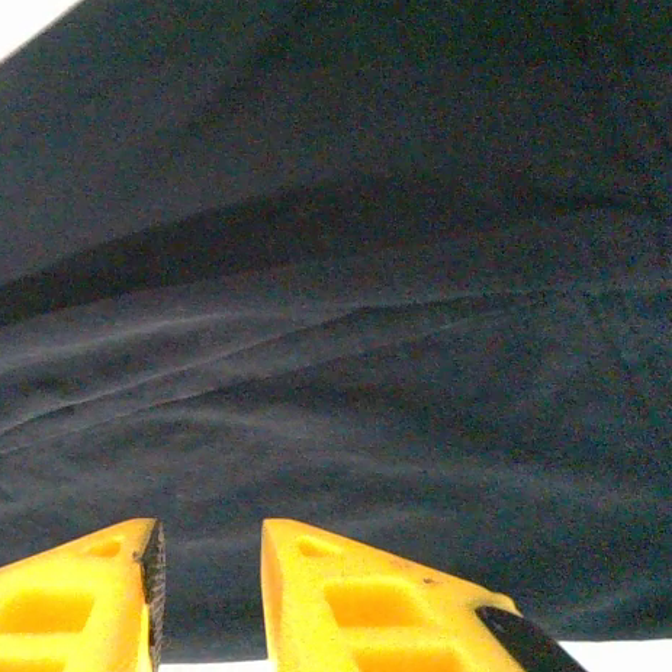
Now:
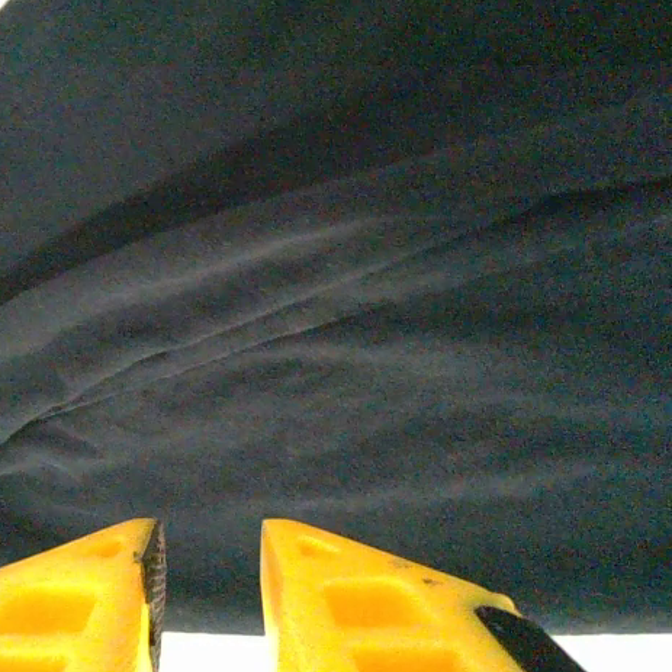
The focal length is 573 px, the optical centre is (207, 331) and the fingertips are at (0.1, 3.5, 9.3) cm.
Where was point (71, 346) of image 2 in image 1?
out of view
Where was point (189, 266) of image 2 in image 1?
[89, 335]
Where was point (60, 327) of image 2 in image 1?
out of view
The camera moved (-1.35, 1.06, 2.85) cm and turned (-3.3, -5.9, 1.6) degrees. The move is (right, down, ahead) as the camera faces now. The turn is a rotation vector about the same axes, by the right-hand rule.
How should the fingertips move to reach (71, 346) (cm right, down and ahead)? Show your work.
Same point in image 1: out of view, so can't triangulate
Depth by eye ~ 20.0 cm
Right of the camera = (x - centre x) * depth / focal length = (71 - 207) * 20.0 / 573 = -4.7 cm
Down from the camera = (y - centre y) * depth / focal length = (346 - 331) * 20.0 / 573 = 0.5 cm
Offset = (right, down, depth) - fingertips = (-4.7, 0.5, 20.0) - (0.1, 3.5, 9.3) = (-4.8, -3.0, 10.7) cm
Between the fingers? no
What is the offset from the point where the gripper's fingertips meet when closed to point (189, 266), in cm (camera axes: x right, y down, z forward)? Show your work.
Same point in image 1: (89, 335)
Lens distortion: small
Without the rotation = (89, 335) rotated by (3.3, 5.9, -1.6) degrees = (149, 305)
Parallax in x = 149 - 189 = -40 px
Pixels from centre = 149 - 207 = -58 px
Depth = (focal length * move right - pixels from centre * move ahead) / parallax = (573 * (-1.35) - (-58) * 2.85) / (-40) = (-773.55 - (-165.3)) / (-40) = -608.25 / (-40) = 15.2 cm
Right of the camera = (x - centre x) * depth / focal length = (189 - 207) * 15.2 / 573 = -0.5 cm
Down from the camera = (y - centre y) * depth / focal length = (266 - 331) * 15.2 / 573 = -1.7 cm
Offset = (right, down, depth) - fingertips = (-0.5, -1.7, 15.2) - (0.1, 3.5, 9.3) = (-0.6, -5.2, 5.9) cm
Between the fingers? no
